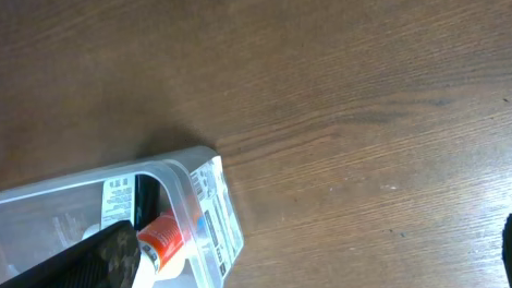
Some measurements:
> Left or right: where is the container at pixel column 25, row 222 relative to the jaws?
left
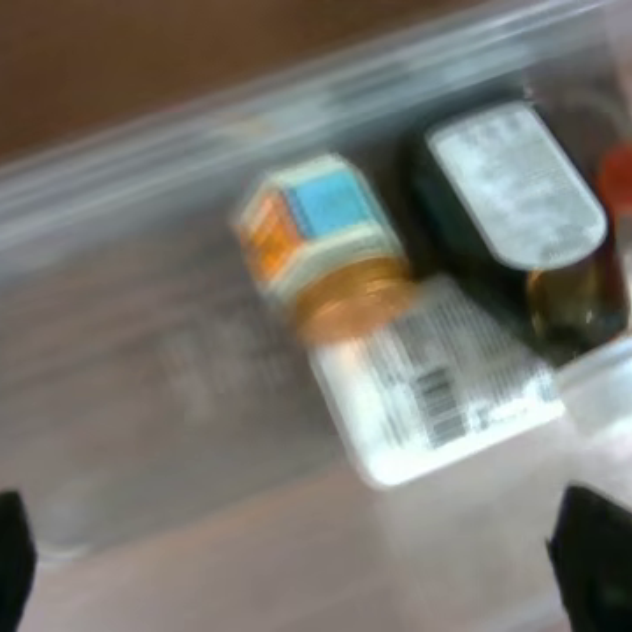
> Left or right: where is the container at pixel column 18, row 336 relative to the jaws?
left
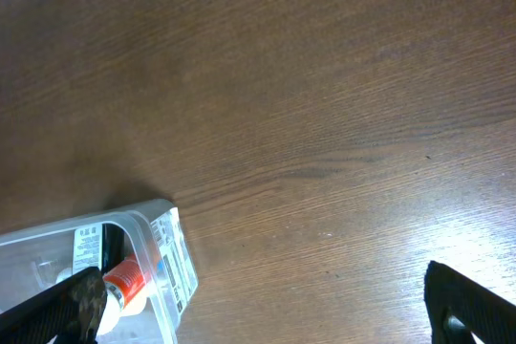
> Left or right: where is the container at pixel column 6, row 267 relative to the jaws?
left
